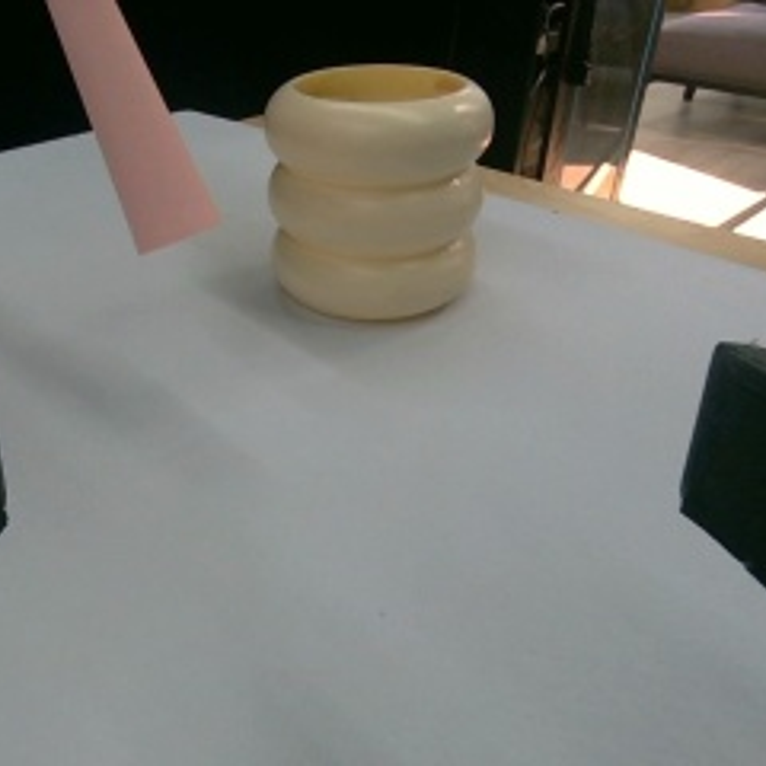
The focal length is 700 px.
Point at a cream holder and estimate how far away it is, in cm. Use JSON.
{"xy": [375, 126], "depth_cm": 27.8}
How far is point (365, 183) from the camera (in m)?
0.292
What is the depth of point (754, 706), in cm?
17.2
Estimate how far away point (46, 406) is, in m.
0.284
